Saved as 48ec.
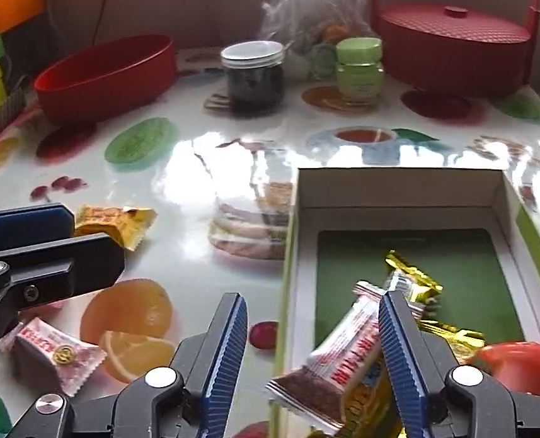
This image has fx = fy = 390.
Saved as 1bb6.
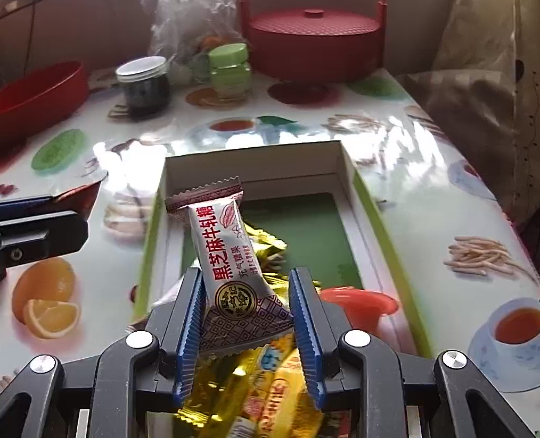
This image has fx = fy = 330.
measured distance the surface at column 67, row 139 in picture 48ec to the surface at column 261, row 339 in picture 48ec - 0.363 m
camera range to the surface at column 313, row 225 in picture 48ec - 0.263 m
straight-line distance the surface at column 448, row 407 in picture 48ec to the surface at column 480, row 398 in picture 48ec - 0.007 m
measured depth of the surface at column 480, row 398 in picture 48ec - 0.062 m
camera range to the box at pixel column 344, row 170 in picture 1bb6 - 0.259 m
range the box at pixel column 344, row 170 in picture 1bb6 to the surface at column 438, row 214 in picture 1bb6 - 0.087 m
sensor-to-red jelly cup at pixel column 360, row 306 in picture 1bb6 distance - 0.156 m
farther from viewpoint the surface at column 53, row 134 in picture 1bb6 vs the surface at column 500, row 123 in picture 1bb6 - The surface at column 500, row 123 in picture 1bb6
